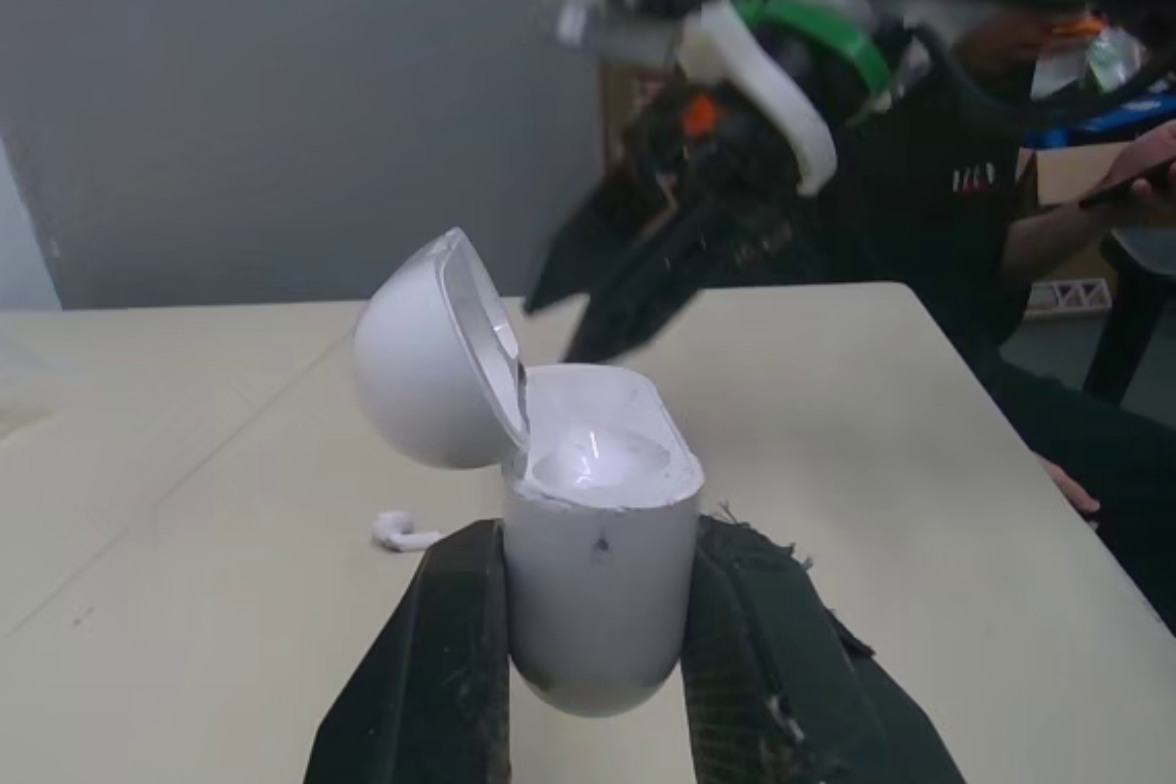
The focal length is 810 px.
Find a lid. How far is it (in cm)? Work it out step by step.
Location: (438, 370)
Edges: (402, 267), (473, 467)
Span in pixels = √((473 − 402)² + (467 − 267)²) = 212 px
True span ≈ 2.2 cm
Distance from the camera = focal length × true span ÷ span in pixels = 810 × 2.2 ÷ 212 = 8.4 cm
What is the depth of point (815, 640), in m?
0.069
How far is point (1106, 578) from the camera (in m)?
0.271
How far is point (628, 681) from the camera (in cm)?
8.4
